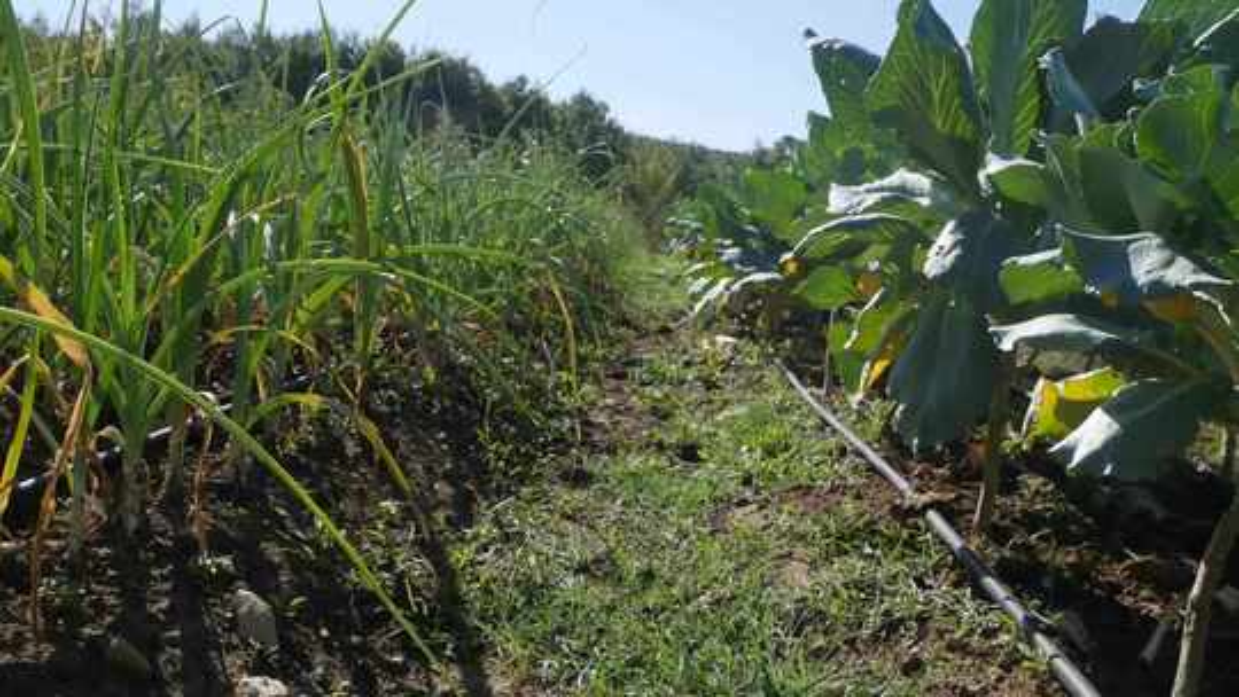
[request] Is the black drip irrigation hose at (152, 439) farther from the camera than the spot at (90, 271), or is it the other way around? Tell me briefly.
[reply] That's the black drip irrigation hose at (152, 439).
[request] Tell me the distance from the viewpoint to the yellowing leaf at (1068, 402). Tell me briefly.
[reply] Around 2.04 m.
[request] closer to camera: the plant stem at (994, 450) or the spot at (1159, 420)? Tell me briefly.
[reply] Going with the spot at (1159, 420).
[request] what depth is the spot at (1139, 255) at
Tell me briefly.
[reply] Roughly 1.66 m.
